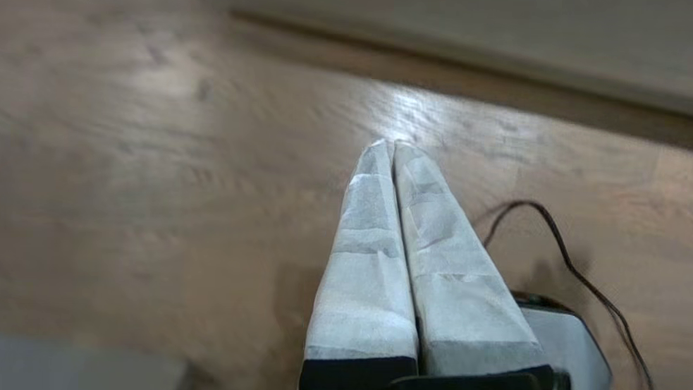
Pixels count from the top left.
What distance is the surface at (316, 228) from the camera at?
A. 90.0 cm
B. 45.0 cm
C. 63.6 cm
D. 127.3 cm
A
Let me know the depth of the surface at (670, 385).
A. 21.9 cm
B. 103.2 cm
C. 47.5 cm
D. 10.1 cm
B
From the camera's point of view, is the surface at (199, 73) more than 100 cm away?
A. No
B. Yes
A
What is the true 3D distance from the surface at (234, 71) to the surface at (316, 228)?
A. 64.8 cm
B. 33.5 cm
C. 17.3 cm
B
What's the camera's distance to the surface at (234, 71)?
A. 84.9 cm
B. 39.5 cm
A
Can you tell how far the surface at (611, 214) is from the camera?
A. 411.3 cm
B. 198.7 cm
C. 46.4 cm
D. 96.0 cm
D
